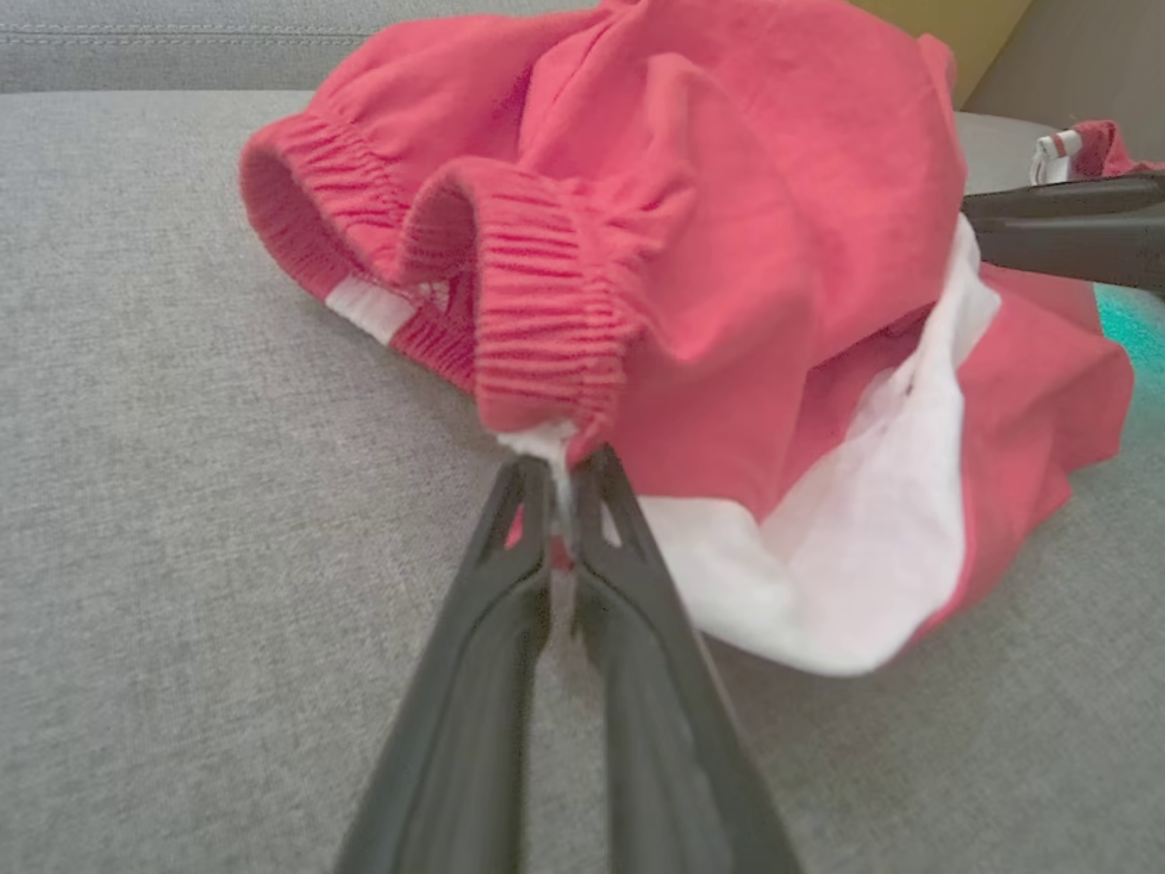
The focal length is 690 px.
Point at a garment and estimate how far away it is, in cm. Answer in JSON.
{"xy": [884, 428], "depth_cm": 14.0}
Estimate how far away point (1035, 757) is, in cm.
14.0
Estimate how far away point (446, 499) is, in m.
0.15
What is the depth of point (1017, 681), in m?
0.15
